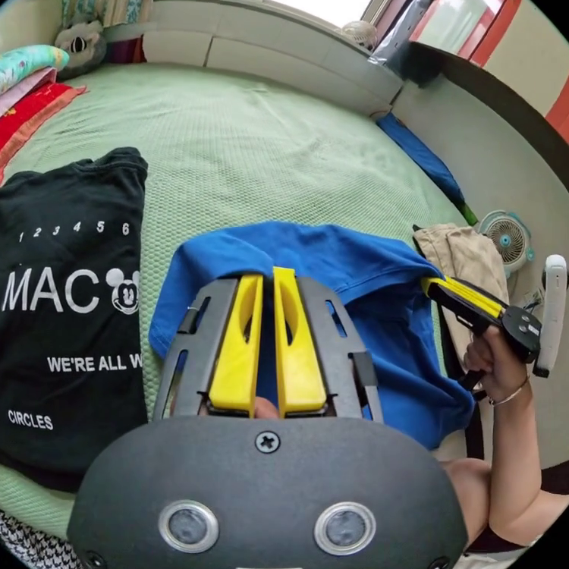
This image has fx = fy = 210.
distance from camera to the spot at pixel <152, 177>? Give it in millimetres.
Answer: Looks like 318 mm.
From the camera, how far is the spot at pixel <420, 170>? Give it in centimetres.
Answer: 108.7 cm from the camera.
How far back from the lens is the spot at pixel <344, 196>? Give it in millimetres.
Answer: Approximately 512 mm.
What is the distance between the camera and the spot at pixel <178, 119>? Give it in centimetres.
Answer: The spot at pixel <178, 119> sits about 45.0 cm away.
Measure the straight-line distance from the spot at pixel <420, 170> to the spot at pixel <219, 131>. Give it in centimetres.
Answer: It comes to 124.4 cm.
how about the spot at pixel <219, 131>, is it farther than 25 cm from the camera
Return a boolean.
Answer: true
